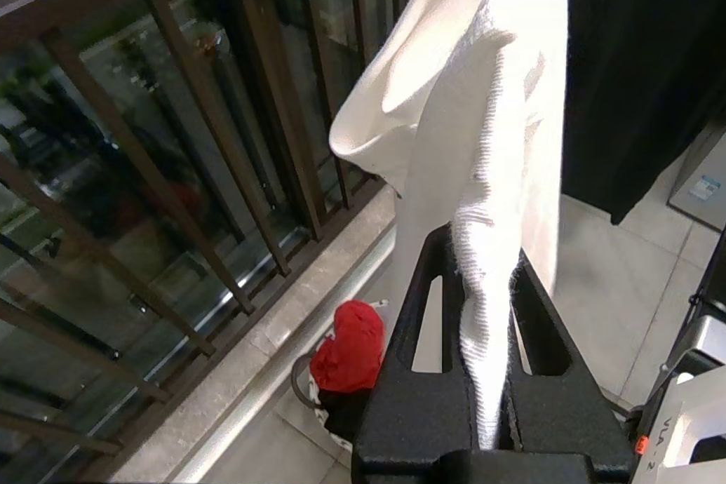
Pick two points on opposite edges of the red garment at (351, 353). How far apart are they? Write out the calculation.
Real span ~ 19.2 cm
Edges: (333, 391), (374, 309)
Apparent span = sqrt((374 - 333)**2 + (391 - 309)**2) = 92 px
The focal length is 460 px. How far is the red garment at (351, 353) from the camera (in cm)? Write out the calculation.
Depth = focal length * real span / apparent span = 460 * 19.2 / 92 = 96.0 cm
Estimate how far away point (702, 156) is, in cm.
141.8
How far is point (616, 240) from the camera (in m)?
1.501
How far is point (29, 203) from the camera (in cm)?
58.7
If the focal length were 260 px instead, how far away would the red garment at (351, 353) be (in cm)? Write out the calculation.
Depth = focal length * real span / apparent span = 260 * 19.2 / 92 = 54.3 cm
